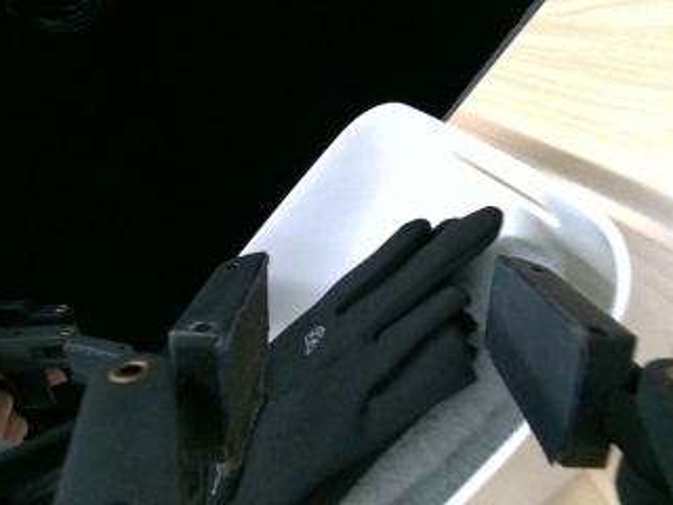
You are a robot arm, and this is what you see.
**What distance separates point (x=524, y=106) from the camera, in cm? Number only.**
32.3

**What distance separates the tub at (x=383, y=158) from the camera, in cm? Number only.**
27.9

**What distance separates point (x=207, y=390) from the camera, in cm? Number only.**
7.1

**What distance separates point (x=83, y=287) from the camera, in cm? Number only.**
89.7

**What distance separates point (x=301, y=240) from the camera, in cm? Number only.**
29.9

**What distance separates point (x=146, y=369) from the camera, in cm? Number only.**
6.6

